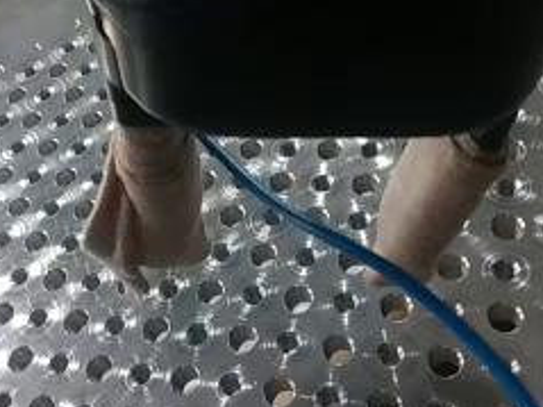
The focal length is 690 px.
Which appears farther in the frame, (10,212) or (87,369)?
(10,212)

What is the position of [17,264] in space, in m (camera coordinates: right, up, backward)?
(-0.088, -0.021, -0.238)

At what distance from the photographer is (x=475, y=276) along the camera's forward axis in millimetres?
193

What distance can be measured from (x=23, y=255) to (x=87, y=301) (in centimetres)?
3.5

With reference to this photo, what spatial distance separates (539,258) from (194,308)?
100 mm

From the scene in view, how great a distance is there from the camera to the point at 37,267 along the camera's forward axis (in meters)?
0.235

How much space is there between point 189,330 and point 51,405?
1.82 inches

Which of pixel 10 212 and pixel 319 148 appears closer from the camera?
pixel 319 148

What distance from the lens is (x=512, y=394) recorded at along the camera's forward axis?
16.8cm

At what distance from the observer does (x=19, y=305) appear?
8.95 inches

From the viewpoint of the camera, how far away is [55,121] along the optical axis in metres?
0.277

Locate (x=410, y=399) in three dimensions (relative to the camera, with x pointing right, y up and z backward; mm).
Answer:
(35, -50, -177)

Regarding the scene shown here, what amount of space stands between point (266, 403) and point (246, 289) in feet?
0.119

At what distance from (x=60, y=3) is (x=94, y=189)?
4.83 inches

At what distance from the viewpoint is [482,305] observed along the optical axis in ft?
0.614

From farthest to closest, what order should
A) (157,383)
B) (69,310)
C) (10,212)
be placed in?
(10,212), (69,310), (157,383)

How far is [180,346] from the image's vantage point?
203 mm

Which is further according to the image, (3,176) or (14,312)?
(3,176)

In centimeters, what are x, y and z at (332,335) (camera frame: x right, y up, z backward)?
(1.7, -3.7, -19.3)

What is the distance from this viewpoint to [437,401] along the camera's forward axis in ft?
0.576

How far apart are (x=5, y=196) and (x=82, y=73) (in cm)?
6.7

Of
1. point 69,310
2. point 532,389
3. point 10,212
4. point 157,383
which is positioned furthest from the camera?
point 10,212

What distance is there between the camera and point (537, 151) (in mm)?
211
